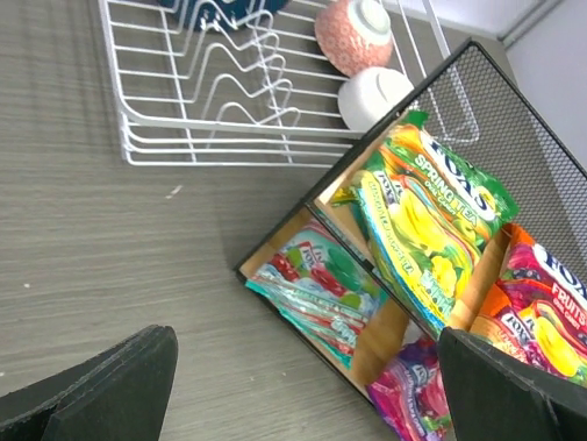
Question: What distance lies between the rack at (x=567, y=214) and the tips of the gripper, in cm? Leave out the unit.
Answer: 34.9

